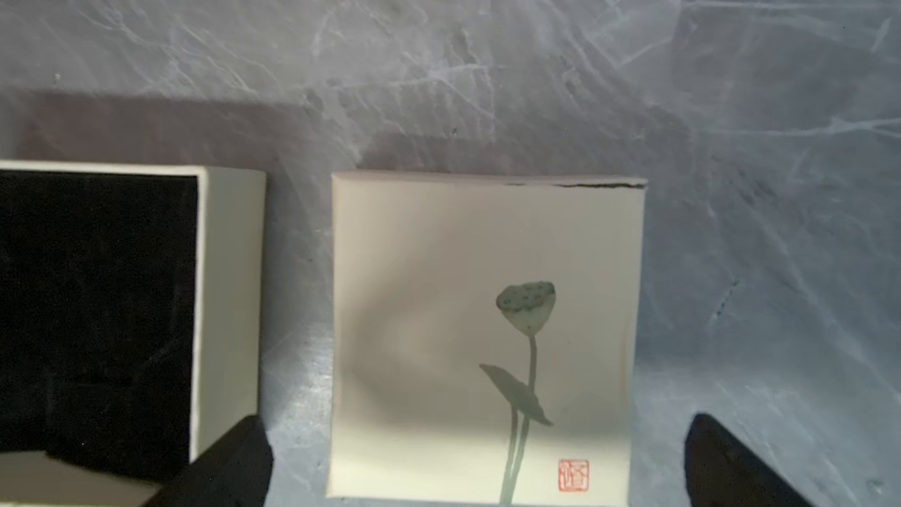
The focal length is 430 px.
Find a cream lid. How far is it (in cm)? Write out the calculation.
Location: (440, 317)
Opposite edges: (479, 503), (490, 176)
Apparent size = √((490 - 479)² + (503 - 176)²) = 327 px
Physical size ≈ 8.7 cm
Distance from the camera = focal length · physical size / apparent size = 430 · 8.7 / 327 = 11.4 cm
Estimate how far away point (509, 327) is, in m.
0.12
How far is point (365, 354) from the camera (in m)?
0.12
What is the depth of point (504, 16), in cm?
14.0
